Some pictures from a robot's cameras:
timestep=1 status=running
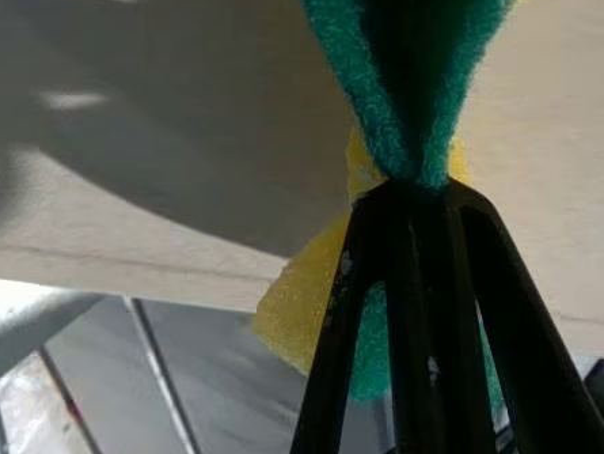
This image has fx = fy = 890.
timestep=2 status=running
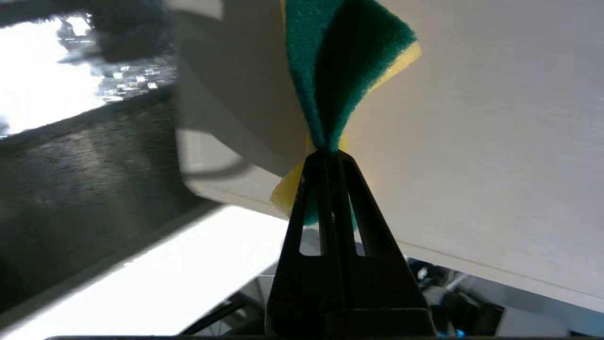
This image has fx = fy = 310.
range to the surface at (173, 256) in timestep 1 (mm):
202
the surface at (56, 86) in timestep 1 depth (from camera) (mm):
183
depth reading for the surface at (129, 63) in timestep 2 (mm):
339
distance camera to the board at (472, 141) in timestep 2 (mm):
140
